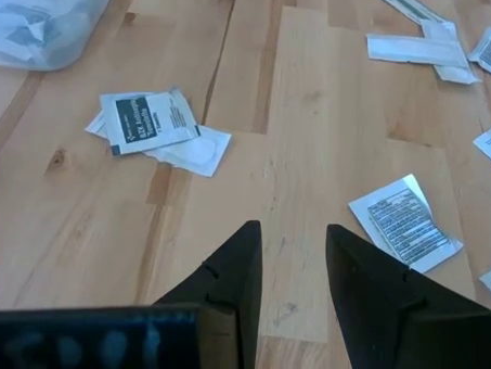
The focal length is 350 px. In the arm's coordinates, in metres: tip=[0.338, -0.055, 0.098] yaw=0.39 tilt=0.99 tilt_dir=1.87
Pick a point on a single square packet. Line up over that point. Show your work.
Single square packet: pixel (404, 219)
Going straight down, the gripper lands at: (262, 315)
Offset right in the picture ≈ 0.088 m
Offset up in the picture ≈ 0.059 m
Picture right, in the arm's axes = (cos(yaw), sin(yaw)) = (cos(0.39), sin(0.39)) = (0.925, 0.380)
Picture up, in the arm's axes = (-sin(yaw), cos(yaw)) = (-0.380, 0.925)
Move = offset right × picture right + offset up × picture up = 0.088 × (0.925, 0.380) + 0.059 × (-0.380, 0.925) = (0.059, 0.088) m
Target = tip + move = (0.338, -0.055) + (0.059, 0.088) = (0.397, 0.033) m
Distance to move = √(0.059² + 0.088²) = 0.106 m
Lined up before the move (within 0.02 m)? 0.106 ≥ 0.02, so no
